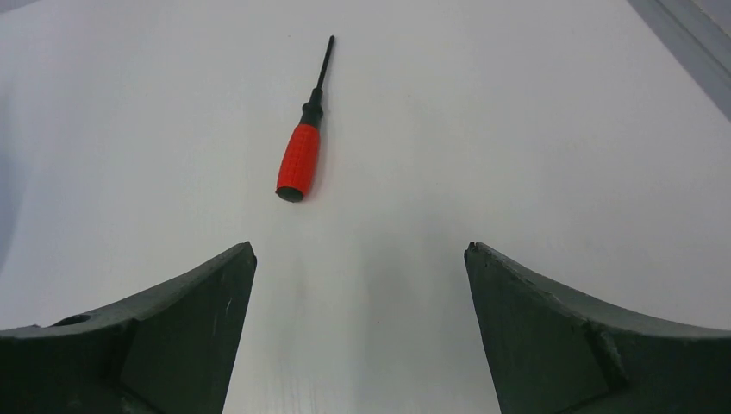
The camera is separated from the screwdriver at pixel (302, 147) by 10.1 inches.
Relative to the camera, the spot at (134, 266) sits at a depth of 10.4 inches.
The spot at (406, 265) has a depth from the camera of 8.7 inches.
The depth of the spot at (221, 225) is 10.4 inches.
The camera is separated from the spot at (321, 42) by 12.9 inches.
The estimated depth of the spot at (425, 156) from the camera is 9.9 inches.
